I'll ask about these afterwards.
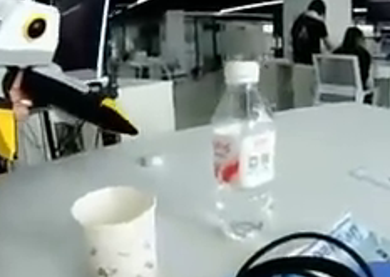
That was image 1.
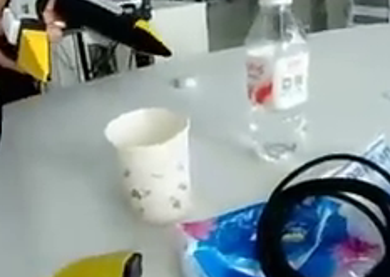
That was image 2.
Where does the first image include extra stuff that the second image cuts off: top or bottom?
Top

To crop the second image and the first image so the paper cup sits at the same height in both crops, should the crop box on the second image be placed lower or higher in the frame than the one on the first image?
Higher

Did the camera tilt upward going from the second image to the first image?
Yes

